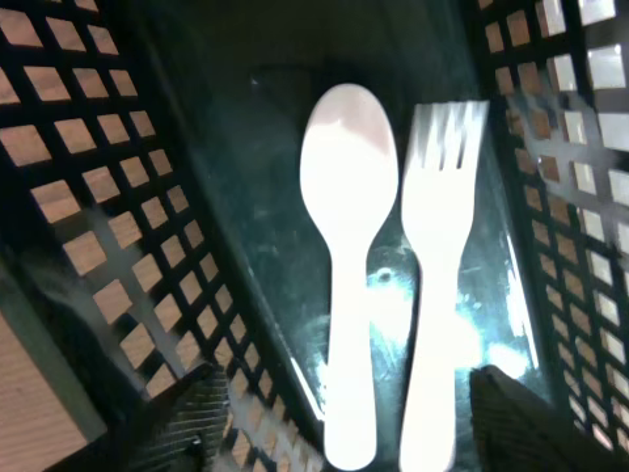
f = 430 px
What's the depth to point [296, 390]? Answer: approximately 7.0 in
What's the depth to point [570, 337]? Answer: approximately 5.3 in
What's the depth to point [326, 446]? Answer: approximately 7.2 in
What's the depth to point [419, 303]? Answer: approximately 6.3 in
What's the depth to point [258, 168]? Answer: approximately 6.0 in
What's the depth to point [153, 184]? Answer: approximately 5.0 in
